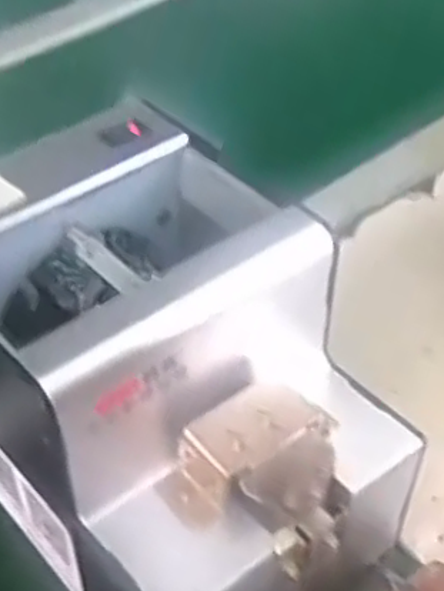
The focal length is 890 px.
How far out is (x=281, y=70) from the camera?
1562mm

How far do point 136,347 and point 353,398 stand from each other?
4.13 inches

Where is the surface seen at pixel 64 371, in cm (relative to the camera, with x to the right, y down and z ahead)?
(-4.9, 2.4, 27.3)

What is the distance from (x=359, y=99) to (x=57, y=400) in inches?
57.53

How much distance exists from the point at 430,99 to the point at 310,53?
243 mm

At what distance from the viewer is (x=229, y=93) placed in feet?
5.21

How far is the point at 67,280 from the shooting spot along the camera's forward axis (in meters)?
0.38

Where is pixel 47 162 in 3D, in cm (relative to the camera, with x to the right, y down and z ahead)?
(-6.8, -5.2, 35.0)

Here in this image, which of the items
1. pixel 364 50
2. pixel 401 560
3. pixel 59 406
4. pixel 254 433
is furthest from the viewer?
pixel 364 50

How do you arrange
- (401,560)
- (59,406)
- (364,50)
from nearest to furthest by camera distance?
(59,406) → (401,560) → (364,50)

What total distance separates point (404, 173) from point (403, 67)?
101.8 cm

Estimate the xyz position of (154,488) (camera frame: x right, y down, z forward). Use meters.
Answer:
(-0.024, 0.070, 0.316)

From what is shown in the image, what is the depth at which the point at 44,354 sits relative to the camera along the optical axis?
10.74 inches

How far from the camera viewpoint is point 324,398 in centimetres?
35.1

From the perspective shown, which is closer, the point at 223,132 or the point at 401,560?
the point at 401,560

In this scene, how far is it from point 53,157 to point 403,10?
121.6 cm

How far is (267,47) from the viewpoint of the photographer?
1.50m

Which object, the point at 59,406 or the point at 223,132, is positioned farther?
the point at 223,132

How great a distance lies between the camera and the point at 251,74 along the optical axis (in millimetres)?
1565

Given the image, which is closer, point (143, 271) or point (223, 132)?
point (143, 271)

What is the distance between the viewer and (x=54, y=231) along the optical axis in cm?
34.6

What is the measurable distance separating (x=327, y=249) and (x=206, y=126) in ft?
4.46

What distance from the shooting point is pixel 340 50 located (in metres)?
1.52
